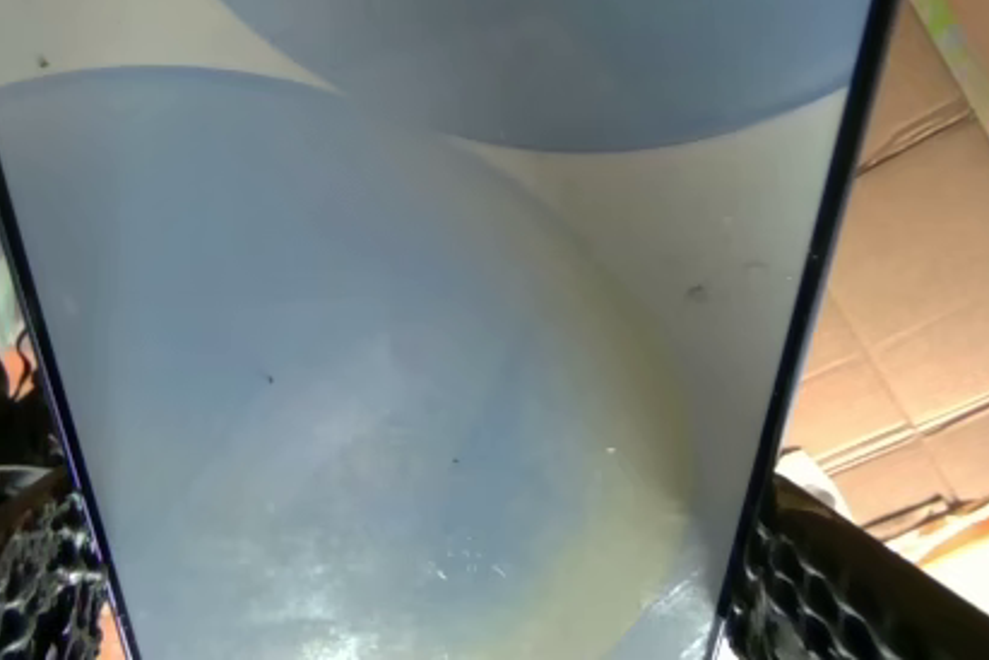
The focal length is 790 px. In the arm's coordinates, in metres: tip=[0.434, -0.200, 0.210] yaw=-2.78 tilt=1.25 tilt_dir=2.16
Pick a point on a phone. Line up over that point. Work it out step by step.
Phone: pixel (415, 107)
Going straight down, the gripper lands at: (422, 504)
Error right in the picture ≈ 0.025 m
Error up in the picture ≈ 0.029 m
Picture right, in the arm's axes = (cos(yaw), sin(yaw)) = (cos(-2.78), sin(-2.78)) = (-0.935, -0.354)
Picture up, in the arm's axes = (-sin(yaw), cos(yaw)) = (0.354, -0.935)
Move = error right · picture right + error up · picture up = 0.025 · (-0.935, -0.354) + 0.029 · (0.354, -0.935) = (-0.013, -0.036) m
New position = tip + move = (0.434, -0.200) + (-0.013, -0.036) = (0.421, -0.236) m
Distance to move = √((-0.013)² + (-0.036)²) = 0.038 m
Lined up to begin with (within 0.02 m)? 0.038 ≥ 0.02, so no
